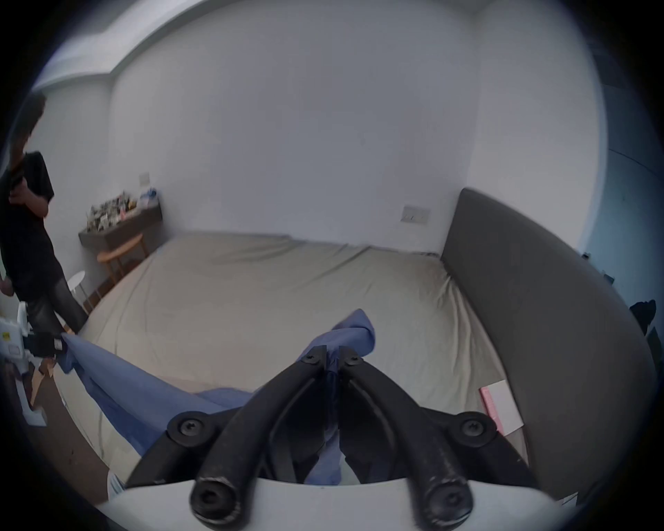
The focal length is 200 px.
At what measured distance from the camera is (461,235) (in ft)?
3.152

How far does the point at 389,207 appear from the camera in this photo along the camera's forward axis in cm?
113.6

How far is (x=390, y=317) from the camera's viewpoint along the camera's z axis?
759 millimetres

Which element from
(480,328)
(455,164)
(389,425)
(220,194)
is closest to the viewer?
(389,425)

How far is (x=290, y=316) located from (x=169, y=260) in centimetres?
93.6

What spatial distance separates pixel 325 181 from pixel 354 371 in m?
1.152

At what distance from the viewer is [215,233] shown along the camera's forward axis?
51.68 inches

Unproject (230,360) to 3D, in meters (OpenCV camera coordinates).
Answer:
(-0.334, 0.310, 0.540)

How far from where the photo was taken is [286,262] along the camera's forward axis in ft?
3.424

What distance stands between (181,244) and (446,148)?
1.854 metres

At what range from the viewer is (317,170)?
106.0 cm

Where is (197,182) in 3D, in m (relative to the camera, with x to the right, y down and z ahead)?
(-0.982, -0.605, 1.130)

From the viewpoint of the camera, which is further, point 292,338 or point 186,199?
point 186,199

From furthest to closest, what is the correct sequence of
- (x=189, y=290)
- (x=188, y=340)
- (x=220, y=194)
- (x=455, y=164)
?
(x=220, y=194)
(x=455, y=164)
(x=189, y=290)
(x=188, y=340)

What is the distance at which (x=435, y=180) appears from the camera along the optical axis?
3.291 ft

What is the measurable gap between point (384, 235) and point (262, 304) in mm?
863

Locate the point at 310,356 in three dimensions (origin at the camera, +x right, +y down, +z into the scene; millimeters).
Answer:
(-11, 47, 94)

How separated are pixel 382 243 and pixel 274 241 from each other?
713 mm

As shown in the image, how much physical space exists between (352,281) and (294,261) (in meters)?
0.344

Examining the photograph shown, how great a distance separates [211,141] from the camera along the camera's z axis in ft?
3.187

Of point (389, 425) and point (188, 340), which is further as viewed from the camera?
point (188, 340)

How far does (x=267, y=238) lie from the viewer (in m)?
1.268

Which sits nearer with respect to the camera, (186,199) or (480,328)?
(480,328)
